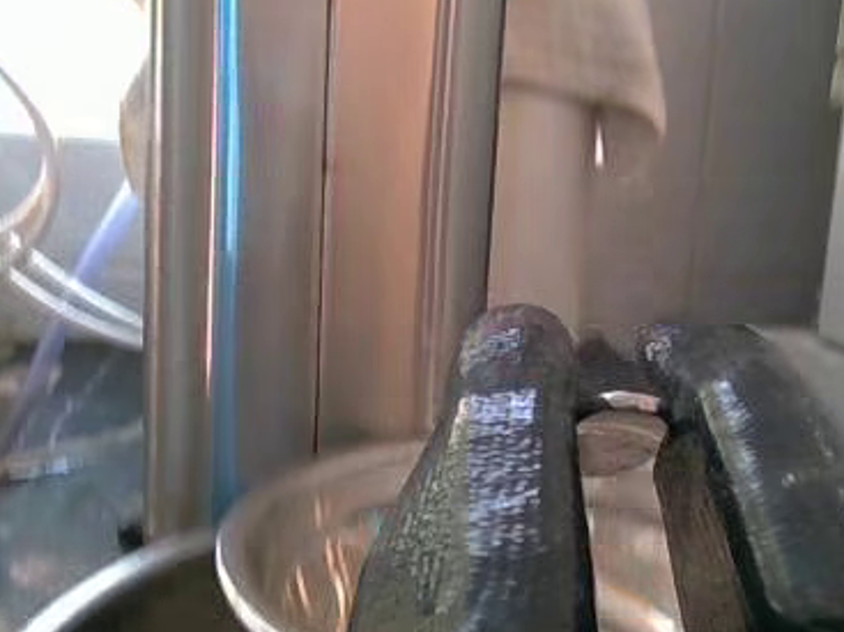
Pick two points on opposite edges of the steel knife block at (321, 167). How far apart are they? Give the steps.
True size ≈ 10.6 cm
Edges: (152, 157), (490, 178)
Size in pixels = √((490 − 152)² + (178 − 157)²) = 339 px
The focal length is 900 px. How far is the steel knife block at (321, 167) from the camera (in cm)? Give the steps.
Distance from the camera = focal length × true size ÷ size in pixels = 900 × 10.6 ÷ 339 = 28.1 cm
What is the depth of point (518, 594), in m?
0.056
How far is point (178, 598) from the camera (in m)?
0.227
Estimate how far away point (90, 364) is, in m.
0.482
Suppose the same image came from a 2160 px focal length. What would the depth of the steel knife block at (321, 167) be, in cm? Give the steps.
Distance from the camera = focal length × true size ÷ size in pixels = 2160 × 10.6 ÷ 339 = 67.5 cm
